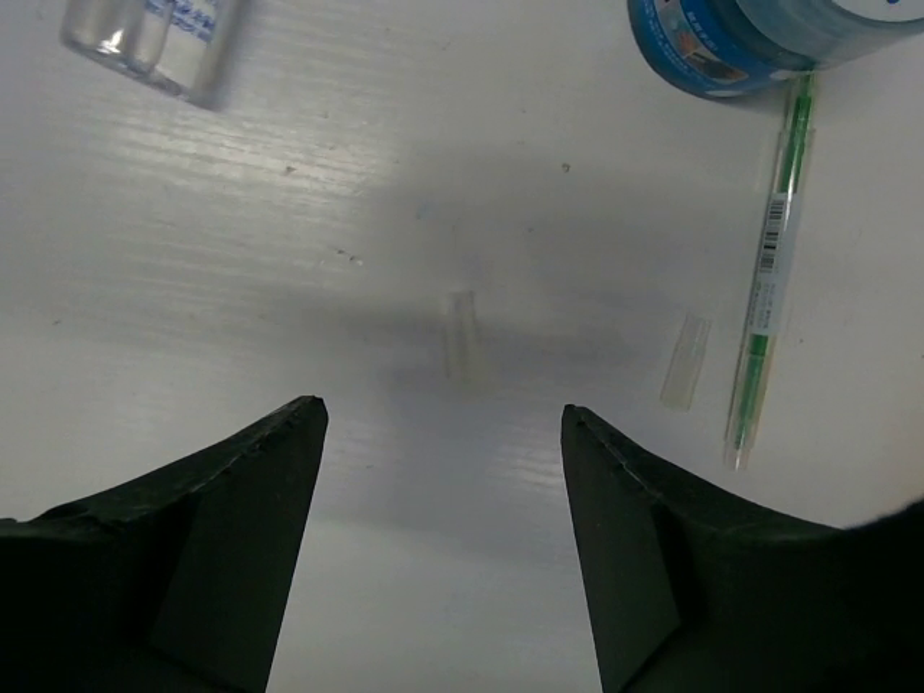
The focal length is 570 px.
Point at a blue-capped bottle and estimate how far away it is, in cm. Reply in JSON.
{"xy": [716, 49], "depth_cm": 14.8}
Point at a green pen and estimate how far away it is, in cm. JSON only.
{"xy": [781, 223], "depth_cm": 19.2}
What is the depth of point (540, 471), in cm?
21.0
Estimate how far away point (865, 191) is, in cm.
19.6
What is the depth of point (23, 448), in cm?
18.9
